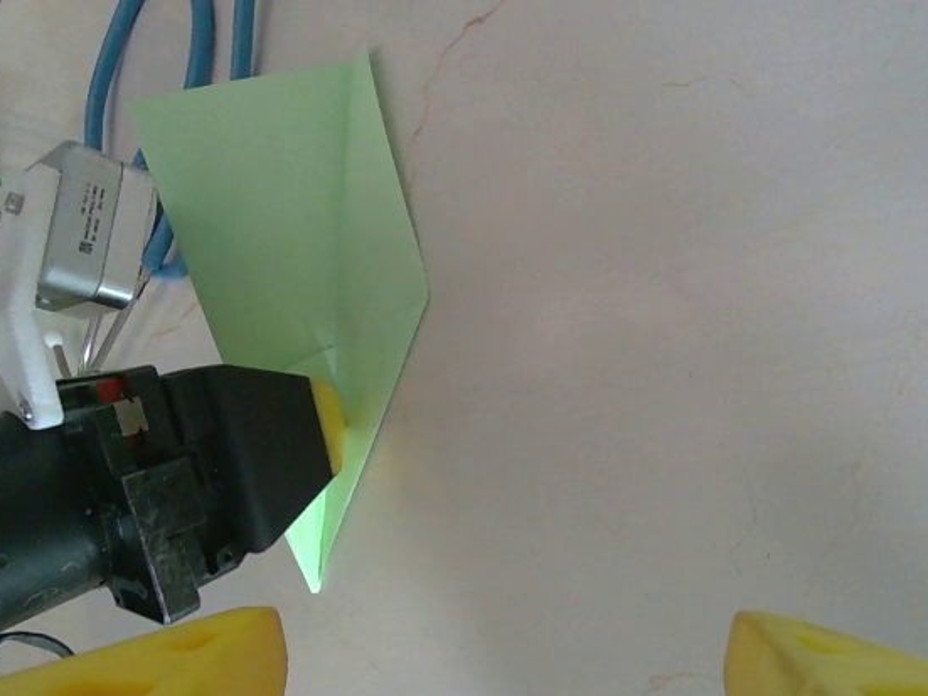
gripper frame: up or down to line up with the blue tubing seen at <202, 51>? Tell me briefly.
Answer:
You'd move up.
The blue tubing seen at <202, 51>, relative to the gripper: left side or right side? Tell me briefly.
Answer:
Pretty sure it's left.
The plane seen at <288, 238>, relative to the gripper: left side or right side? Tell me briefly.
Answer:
Pretty sure it's left.
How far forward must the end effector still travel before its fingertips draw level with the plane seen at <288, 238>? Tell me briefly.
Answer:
I'd say 19.0 cm.
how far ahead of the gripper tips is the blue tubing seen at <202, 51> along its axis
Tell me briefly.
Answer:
27.8 cm along the approach axis.
